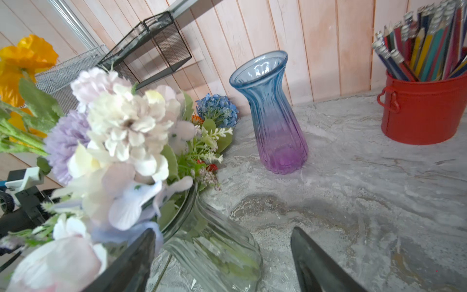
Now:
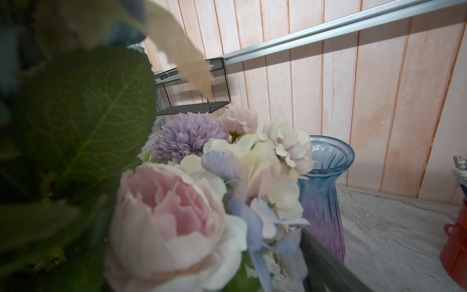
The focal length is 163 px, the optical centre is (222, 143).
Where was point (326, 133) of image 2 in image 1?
hidden
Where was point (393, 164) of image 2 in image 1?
[346, 66]
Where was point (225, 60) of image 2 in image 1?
[172, 12]
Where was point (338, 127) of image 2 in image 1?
[294, 47]
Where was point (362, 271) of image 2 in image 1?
[323, 157]
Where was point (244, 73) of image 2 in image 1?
[196, 21]
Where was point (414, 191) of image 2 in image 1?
[366, 84]
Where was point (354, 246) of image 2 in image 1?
[318, 143]
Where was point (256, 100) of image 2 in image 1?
[215, 47]
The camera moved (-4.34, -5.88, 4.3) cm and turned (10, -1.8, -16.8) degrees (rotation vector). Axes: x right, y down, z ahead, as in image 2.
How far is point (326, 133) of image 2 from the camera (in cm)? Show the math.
Same point in image 1: hidden, so can't triangulate
Depth ≈ 45.7 cm
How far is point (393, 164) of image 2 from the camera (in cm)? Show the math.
Same point in image 1: (346, 66)
Lens distortion: small, but non-square pixels can throw off triangulation
Depth ≈ 39.7 cm
